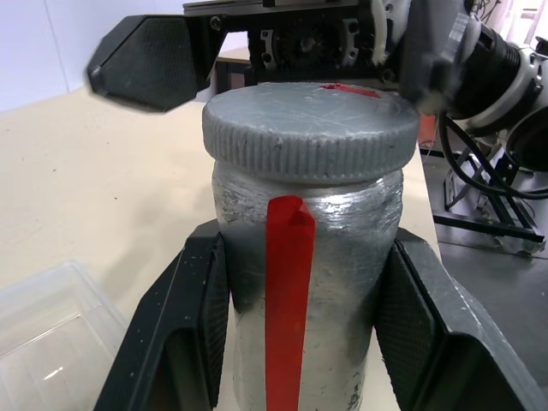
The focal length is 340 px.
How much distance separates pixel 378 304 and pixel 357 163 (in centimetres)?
3.9

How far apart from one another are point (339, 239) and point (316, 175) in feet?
0.05

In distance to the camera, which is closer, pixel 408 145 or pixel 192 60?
pixel 408 145

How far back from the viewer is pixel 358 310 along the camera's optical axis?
0.08m

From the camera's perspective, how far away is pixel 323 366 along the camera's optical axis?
3.13 inches

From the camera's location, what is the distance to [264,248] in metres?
0.07

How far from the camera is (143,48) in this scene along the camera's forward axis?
92mm

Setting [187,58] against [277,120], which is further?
[187,58]

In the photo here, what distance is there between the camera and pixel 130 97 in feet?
0.29

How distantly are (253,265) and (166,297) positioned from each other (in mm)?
20

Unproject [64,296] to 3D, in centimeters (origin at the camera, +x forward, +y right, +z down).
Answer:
(26.4, -16.6, 7.2)

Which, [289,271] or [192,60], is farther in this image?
[192,60]

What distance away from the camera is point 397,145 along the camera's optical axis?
0.06 m

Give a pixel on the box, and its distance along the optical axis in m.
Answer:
(47, 333), 0.237 m

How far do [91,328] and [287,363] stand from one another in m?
0.22

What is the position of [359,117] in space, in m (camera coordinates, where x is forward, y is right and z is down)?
(0.067, 0.017, -0.018)

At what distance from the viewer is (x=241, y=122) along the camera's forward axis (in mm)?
64

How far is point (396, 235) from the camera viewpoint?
0.08 metres

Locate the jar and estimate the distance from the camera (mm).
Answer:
[300,282], 68 mm
